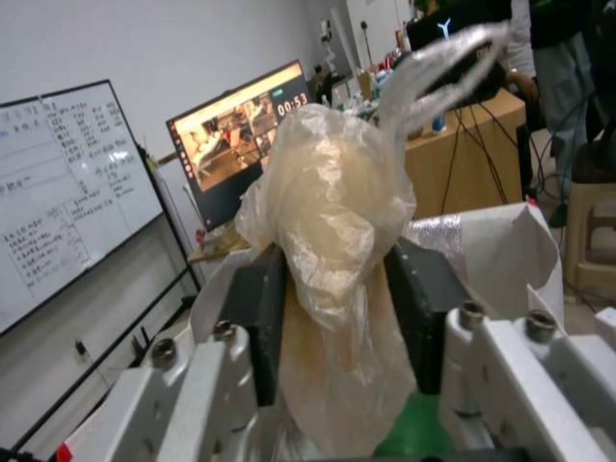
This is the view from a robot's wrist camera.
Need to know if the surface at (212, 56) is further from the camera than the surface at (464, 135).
Yes
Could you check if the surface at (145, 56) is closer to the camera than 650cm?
Yes
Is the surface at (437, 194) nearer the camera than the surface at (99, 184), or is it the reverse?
surface at (437, 194)
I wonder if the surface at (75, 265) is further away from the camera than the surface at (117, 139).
No
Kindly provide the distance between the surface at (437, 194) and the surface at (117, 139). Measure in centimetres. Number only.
224
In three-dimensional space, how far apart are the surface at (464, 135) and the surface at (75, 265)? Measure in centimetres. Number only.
230
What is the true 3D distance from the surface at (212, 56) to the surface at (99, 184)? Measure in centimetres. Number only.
178
